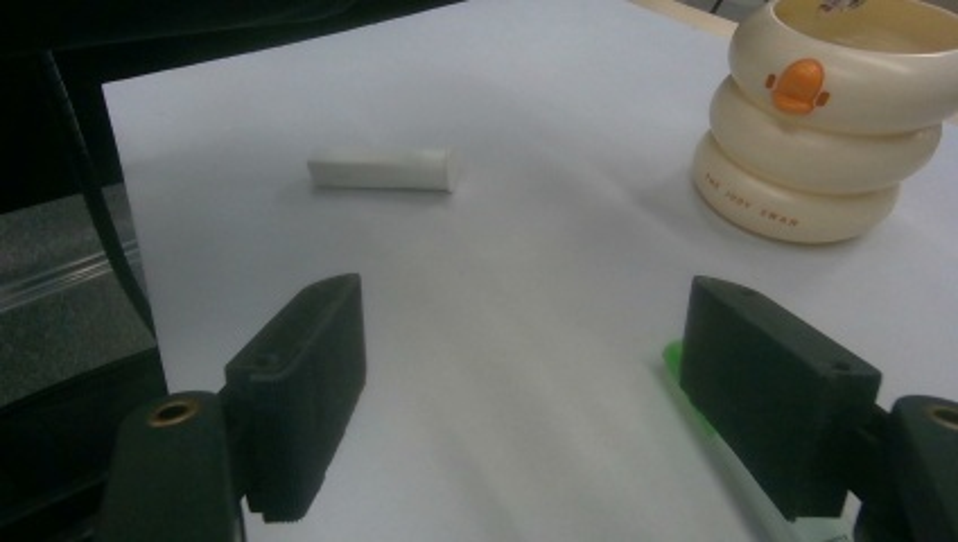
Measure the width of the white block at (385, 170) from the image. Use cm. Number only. 2.3
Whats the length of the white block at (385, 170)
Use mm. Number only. 92
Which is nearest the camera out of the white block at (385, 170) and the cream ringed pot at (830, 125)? cream ringed pot
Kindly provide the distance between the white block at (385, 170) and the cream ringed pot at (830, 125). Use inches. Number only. 8.8
